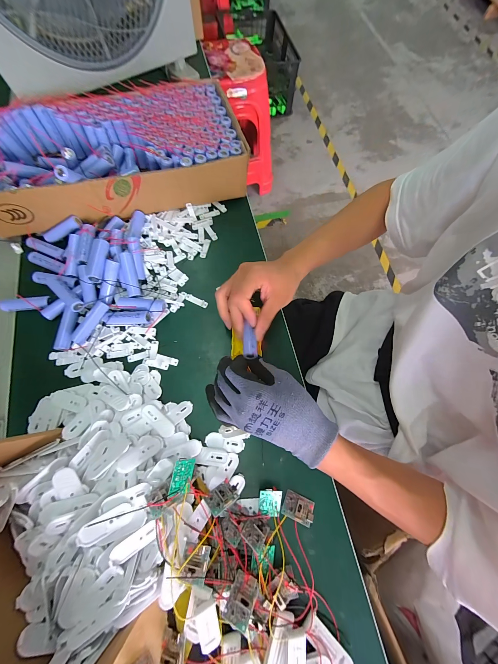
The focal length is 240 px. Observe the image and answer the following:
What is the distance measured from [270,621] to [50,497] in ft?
0.815

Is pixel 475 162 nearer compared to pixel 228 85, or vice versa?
pixel 475 162

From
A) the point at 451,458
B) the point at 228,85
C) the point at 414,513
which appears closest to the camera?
the point at 414,513

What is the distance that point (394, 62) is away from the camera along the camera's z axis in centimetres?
178.6

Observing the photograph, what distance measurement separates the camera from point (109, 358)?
338 mm

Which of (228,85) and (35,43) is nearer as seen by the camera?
(35,43)

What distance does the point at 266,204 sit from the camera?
1390mm

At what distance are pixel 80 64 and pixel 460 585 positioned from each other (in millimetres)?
906

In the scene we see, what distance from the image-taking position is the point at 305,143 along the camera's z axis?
1.556 meters

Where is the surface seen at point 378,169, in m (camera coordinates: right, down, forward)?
(0.788, -0.987, 1.449)

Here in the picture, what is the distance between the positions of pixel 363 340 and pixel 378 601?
48.7cm

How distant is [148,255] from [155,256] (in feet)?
0.039

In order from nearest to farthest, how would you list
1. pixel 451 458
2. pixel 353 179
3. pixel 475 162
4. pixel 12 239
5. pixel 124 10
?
pixel 475 162 → pixel 451 458 → pixel 12 239 → pixel 124 10 → pixel 353 179

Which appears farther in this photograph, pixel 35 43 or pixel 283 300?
pixel 35 43

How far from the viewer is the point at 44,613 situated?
0.215 meters

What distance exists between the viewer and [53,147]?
16.78 inches

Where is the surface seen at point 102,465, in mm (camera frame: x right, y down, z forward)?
(-159, 145, 259)

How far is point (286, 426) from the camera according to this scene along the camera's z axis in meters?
0.251

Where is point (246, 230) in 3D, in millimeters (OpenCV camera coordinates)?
(-4, -180, 424)

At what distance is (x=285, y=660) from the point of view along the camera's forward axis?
0.229m

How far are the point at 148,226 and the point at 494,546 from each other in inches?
23.16

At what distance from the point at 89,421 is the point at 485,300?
455 mm

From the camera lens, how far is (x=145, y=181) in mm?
356
